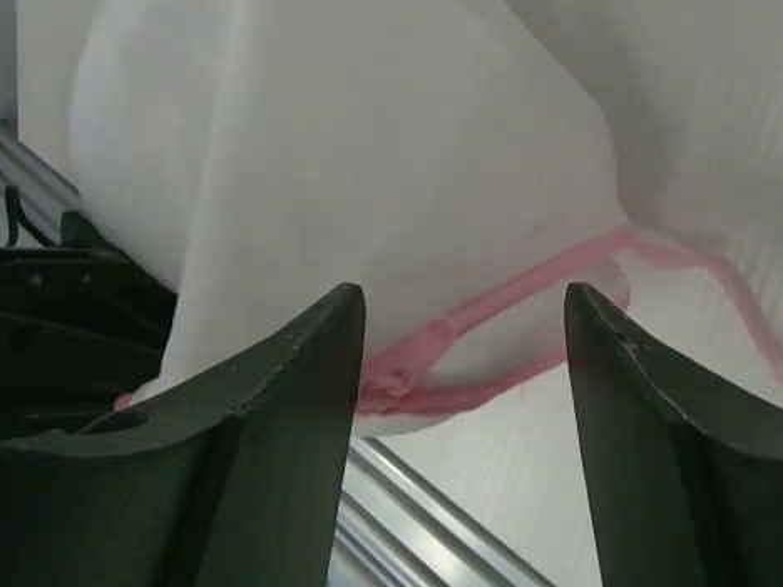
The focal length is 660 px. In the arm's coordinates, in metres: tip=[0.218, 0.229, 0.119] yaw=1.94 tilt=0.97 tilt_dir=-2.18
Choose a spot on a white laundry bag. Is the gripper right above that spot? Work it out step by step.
White laundry bag: pixel (315, 107)
Where the gripper would land: (553, 266)
Error right in the picture ≈ -0.041 m
Error up in the picture ≈ 0.042 m
Picture right, in the arm's axes = (cos(yaw), sin(yaw)) = (cos(1.94), sin(1.94)) = (-0.361, 0.933)
Picture up, in the arm's axes = (-sin(yaw), cos(yaw)) = (-0.933, -0.361)
Move = error right × picture right + error up × picture up = -0.041 × (-0.361, 0.933) + 0.042 × (-0.933, -0.361) = (-0.024, -0.053) m
Target = tip + move = (0.218, 0.229) + (-0.024, -0.053) = (0.194, 0.176) m
Length of the move = √((-0.024)² + (-0.053)²) = 0.058 m
Lined up (within 0.02 m)? 0.058 ≥ 0.02, so no
